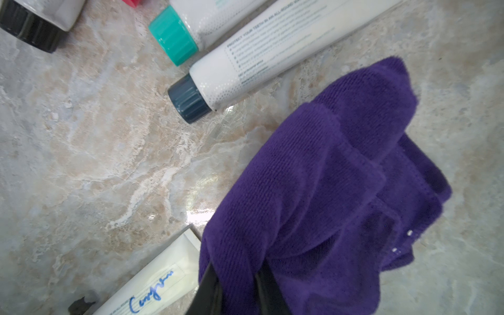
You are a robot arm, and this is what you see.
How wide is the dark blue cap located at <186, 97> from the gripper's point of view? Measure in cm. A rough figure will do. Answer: Just about 2 cm.
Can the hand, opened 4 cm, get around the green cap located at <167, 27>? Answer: yes
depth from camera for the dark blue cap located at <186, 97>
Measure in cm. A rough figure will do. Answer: The depth is 11 cm.
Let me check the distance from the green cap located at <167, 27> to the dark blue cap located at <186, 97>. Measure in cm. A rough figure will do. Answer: roughly 4 cm
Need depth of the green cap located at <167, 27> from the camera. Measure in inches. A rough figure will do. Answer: The depth is 4 in.
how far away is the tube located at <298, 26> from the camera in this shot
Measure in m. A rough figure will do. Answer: Roughly 0.11 m.
